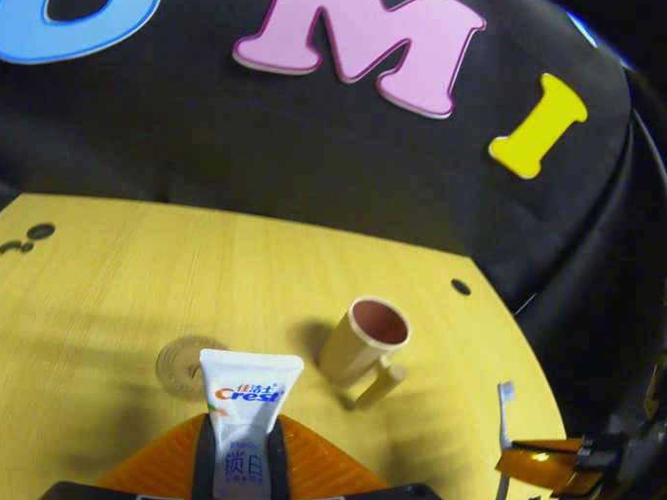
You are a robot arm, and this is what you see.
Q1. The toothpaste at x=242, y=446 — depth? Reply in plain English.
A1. 100 mm or so.

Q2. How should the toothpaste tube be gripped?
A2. Grip it gently so that the paste isn't squeezed out.

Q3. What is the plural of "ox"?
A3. Oxen

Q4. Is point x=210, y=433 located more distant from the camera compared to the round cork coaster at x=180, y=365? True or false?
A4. false

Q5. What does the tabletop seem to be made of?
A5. It seems to be made of light wood or a wood-look laminate.

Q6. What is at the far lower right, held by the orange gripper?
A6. A toothbrush

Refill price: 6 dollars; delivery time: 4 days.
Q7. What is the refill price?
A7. 6 dollars

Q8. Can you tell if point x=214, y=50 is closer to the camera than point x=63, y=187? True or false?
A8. true

